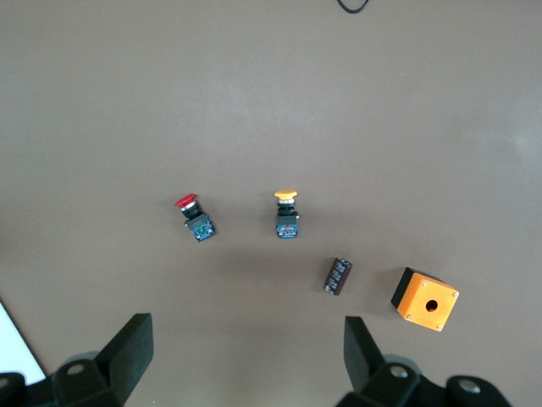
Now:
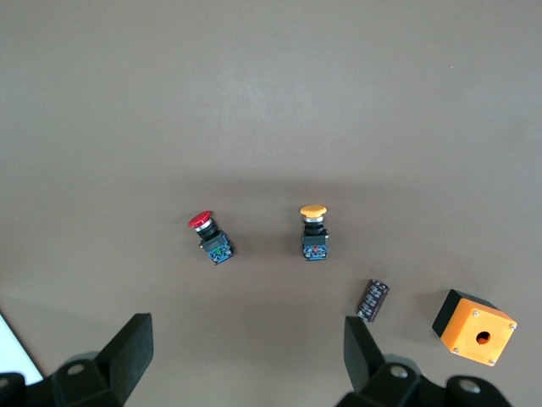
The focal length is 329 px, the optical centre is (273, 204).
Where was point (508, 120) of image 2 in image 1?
[449, 120]
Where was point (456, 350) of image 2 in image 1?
[408, 317]
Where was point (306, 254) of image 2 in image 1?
[279, 233]
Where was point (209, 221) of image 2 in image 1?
[193, 202]
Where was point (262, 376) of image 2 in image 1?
[239, 349]
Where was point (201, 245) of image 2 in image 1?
[185, 224]
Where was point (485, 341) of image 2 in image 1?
[433, 309]
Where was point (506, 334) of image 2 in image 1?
[450, 302]
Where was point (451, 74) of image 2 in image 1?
[402, 80]
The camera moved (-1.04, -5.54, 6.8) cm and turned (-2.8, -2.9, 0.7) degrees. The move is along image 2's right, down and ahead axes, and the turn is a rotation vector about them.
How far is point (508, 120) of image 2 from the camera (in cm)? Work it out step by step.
In image 1: (449, 120)
Lens distortion: small
Without the rotation = (449, 120) rotated by (2.8, 2.9, -0.7) degrees = (473, 98)
Shift in x = 473 - 508 = -35 px
Pixels from centre = 473 - 273 = 200 px
Depth = (focal length · move right - pixels from centre · move ahead) / shift = (329 · (-1.04) - 200 · 6.8) / (-35) = (-342.16 - 1360) / (-35) = -1702.16 / (-35) = 48.6 cm
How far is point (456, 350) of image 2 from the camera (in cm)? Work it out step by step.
In image 1: (408, 317)
Lens distortion: small
Without the rotation = (408, 317) rotated by (2.8, 2.9, -0.7) degrees = (427, 300)
Shift in y = 300 - 350 = -50 px
Pixels from centre = 300 - 204 = 96 px
Depth = (focal length · move down - pixels from centre · move ahead) / shift = (329 · (-5.54) - 96 · 6.8) / (-50) = (-1822.66 - 652.8) / (-50) = -2475.46 / (-50) = 49.5 cm
